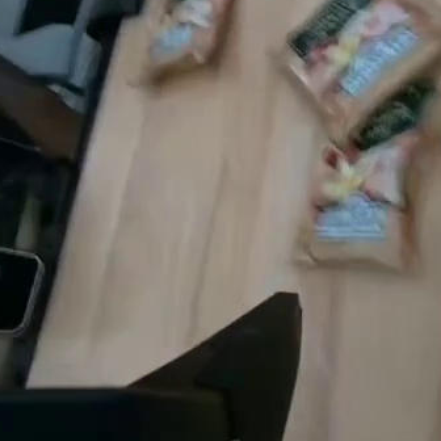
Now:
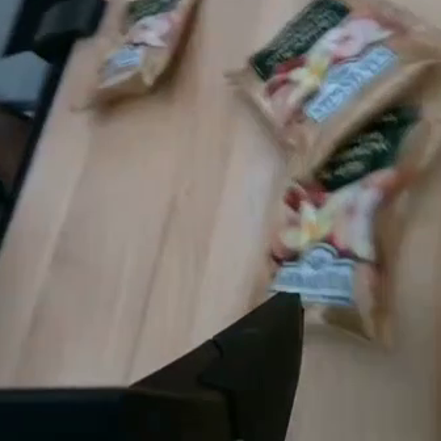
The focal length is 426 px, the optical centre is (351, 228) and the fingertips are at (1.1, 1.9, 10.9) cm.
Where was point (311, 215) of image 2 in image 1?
[347, 171]
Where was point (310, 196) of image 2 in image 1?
[346, 156]
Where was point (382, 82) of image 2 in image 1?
[405, 59]
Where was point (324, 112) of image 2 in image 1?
[356, 84]
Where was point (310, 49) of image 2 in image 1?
[341, 28]
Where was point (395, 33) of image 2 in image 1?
[416, 15]
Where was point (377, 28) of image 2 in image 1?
[400, 10]
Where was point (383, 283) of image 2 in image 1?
[409, 223]
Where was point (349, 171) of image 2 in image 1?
[378, 133]
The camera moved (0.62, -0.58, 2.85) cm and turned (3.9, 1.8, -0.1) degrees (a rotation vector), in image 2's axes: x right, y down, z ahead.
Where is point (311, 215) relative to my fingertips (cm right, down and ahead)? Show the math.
Match in image 1: (347, 171)
Lens distortion: small
With the camera's turn undone = (347, 171) rotated by (-3.9, -1.8, 0.1) degrees = (334, 200)
Parallax in x = 334 − 311 = 23 px
Pixels from centre = 334 − 351 = -17 px
Depth = (focal length × move right − pixels from centre × move ahead) / parallax = (426 × 0.62 − (-17) × 2.85) / 23 = (264.12 − (-48.45)) / 23 = 312.57 / 23 = 13.6 cm
Right of the camera = (x − centre x) × depth / focal length = (311 − 351) × 13.6 / 426 = -1.3 cm
Down from the camera = (y − centre y) × depth / focal length = (215 − 228) × 13.6 / 426 = -0.4 cm
From the fingertips = (right, down, depth) − fingertips = (-1.3, -0.4, 13.6) − (1.1, 1.9, 10.9) = (-2.4, -2.3, 2.7) cm
If I closed now, would that point be between the fingertips? no
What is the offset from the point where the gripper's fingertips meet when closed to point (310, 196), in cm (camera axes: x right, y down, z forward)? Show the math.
Match in image 1: (346, 156)
Lens distortion: small
With the camera's turn undone = (346, 156) rotated by (-3.9, -1.8, 0.1) degrees = (333, 185)
Parallax in x = 333 − 310 = 23 px
Pixels from centre = 333 − 351 = -18 px
Depth = (focal length × move right − pixels from centre × move ahead) / parallax = (426 × 0.62 − (-18) × 2.85) / 23 = (264.12 − (-51.3)) / 23 = 315.42 / 23 = 13.7 cm
Right of the camera = (x − centre x) × depth / focal length = (310 − 351) × 13.7 / 426 = -1.3 cm
Down from the camera = (y − centre y) × depth / focal length = (196 − 228) × 13.7 / 426 = -1.0 cm
From the fingertips = (right, down, depth) − fingertips = (-1.3, -1.0, 13.7) − (1.1, 1.9, 10.9) = (-2.4, -2.9, 2.8) cm
If I closed now, would that point be between the fingertips? no
